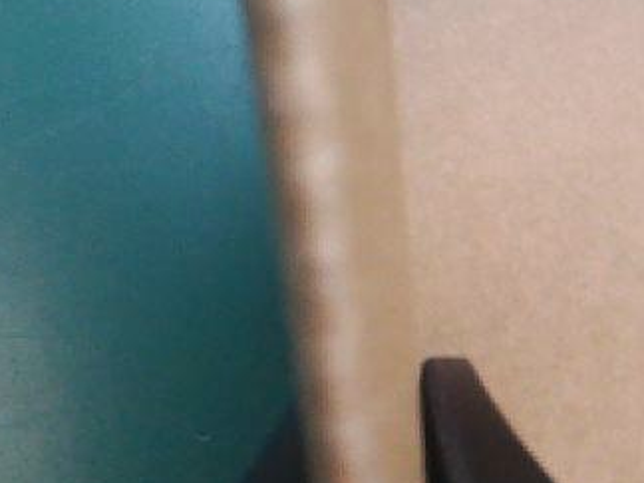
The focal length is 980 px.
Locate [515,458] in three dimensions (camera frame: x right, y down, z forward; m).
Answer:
(0.018, 0.020, 0.092)

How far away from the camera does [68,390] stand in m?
0.26

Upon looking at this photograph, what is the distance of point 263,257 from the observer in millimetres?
251

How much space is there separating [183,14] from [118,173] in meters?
0.04

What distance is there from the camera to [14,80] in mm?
249

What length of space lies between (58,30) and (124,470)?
0.11 m

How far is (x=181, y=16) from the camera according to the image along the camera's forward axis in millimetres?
245

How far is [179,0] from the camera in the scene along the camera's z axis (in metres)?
0.24

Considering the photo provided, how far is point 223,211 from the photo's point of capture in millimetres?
250

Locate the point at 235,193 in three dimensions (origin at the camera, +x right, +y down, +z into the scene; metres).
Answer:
(-0.022, -0.012, 0.250)

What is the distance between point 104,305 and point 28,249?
23mm

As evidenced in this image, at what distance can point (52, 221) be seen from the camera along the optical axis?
0.829 feet

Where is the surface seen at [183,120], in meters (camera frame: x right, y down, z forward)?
(-0.035, -0.031, 0.248)

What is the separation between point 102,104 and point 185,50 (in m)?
0.03

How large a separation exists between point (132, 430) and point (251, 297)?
45 millimetres

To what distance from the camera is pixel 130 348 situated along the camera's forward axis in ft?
0.84

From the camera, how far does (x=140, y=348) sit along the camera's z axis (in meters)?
0.26
